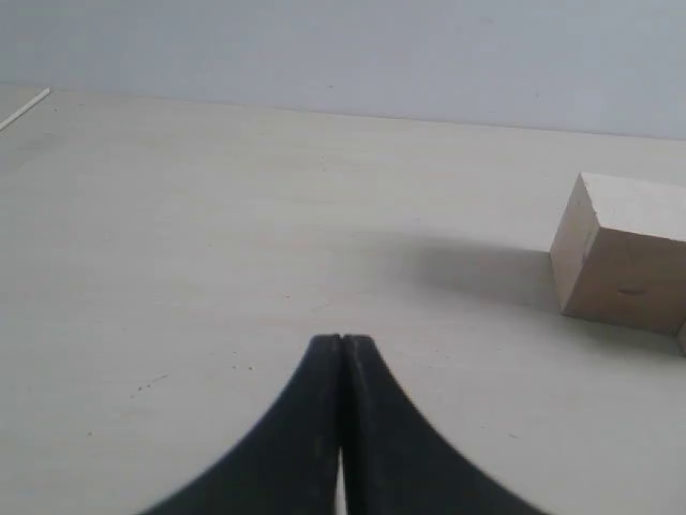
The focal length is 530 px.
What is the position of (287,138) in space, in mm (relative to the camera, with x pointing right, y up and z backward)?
(-60, 106, -592)

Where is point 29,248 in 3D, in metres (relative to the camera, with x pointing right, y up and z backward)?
(-0.240, -0.011, -0.411)

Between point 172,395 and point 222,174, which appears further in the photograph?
point 222,174

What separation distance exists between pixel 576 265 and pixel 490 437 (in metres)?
0.146

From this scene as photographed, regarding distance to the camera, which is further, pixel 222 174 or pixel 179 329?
pixel 222 174

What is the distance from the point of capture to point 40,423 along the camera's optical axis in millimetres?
292

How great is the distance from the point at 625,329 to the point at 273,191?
1.025ft

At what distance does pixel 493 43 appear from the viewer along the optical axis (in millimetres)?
602

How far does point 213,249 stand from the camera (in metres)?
0.425

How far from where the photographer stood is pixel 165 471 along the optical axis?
0.903 feet

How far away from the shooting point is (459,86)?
2.081 ft

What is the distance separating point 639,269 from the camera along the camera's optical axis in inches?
14.01

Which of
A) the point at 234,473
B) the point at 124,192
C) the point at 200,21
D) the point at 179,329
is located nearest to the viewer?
the point at 234,473

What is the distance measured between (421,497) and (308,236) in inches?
15.29

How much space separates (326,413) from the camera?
0.083m

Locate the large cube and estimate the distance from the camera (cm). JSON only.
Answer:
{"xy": [626, 252], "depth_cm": 35.0}

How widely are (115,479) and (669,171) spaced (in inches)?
23.93

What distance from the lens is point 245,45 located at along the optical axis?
2.007 feet
